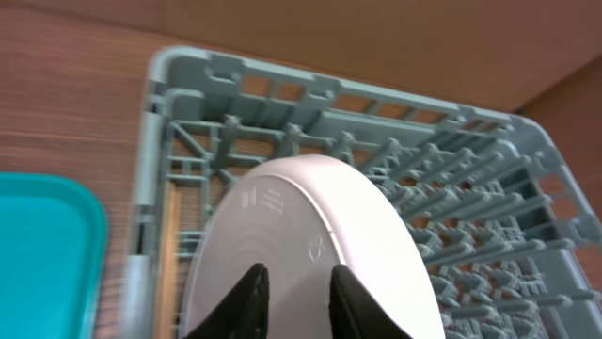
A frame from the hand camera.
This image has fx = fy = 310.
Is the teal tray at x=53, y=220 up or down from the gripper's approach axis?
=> down
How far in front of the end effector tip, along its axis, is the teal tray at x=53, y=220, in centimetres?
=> 12.7 cm
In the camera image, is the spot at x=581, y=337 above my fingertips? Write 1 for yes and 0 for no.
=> 0
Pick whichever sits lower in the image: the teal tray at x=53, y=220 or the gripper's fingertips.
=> the gripper's fingertips
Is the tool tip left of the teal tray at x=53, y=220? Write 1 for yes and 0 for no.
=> 0
